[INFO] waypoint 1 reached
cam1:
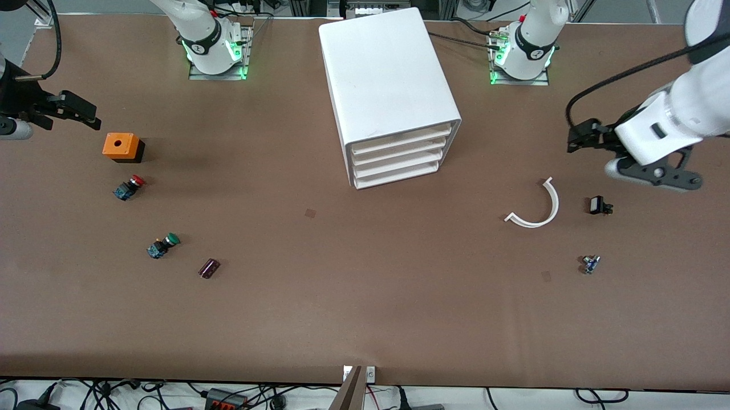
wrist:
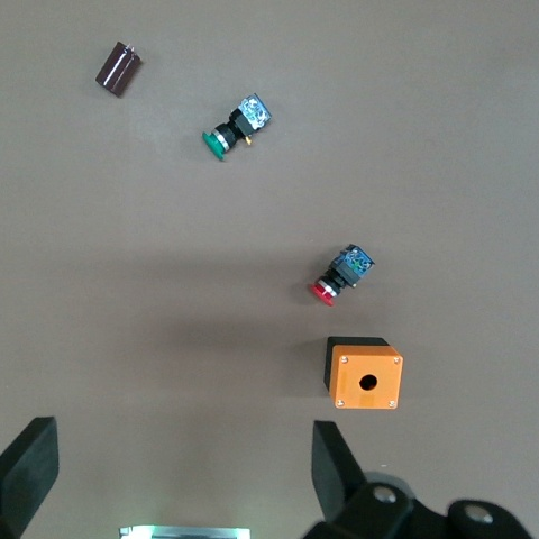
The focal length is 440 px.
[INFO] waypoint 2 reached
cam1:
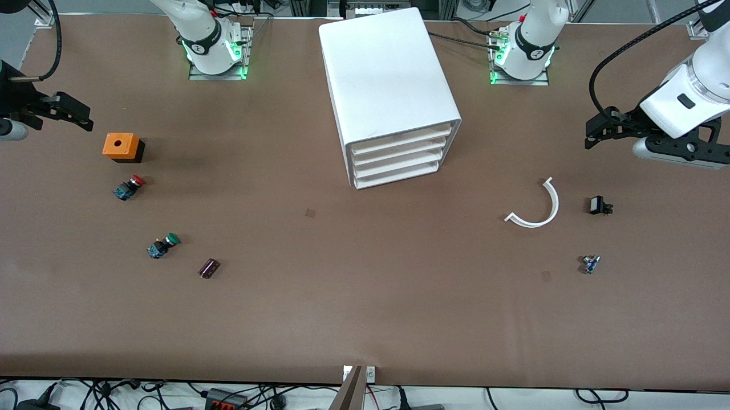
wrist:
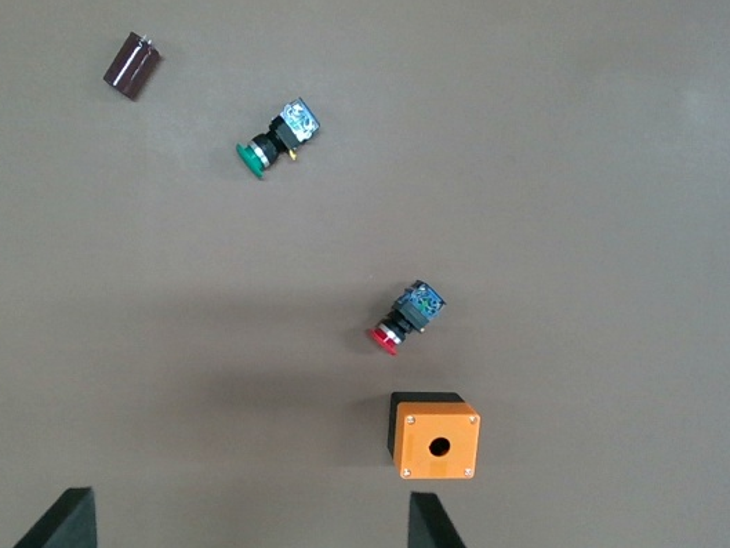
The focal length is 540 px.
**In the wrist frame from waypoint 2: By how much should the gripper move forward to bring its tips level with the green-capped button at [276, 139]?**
36.8 cm

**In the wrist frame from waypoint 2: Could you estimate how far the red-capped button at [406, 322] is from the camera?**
55.0 cm

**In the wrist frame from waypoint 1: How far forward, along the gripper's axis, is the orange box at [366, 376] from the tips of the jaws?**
36.5 cm

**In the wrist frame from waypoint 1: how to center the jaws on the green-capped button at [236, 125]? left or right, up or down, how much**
right: 3.6 cm and up: 18.8 cm

